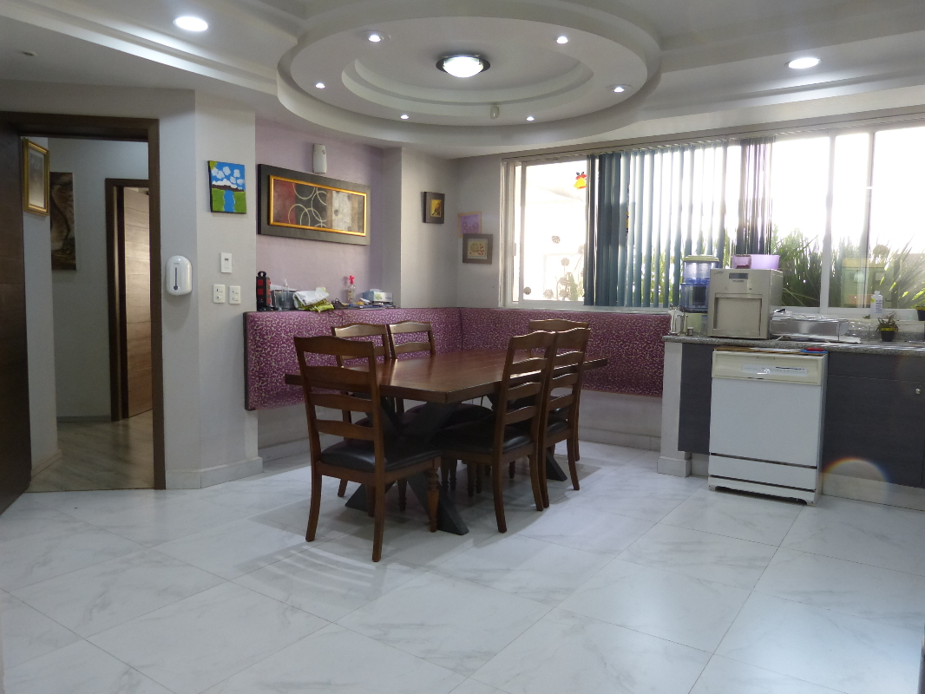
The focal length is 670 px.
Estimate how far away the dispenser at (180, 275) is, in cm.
396.1
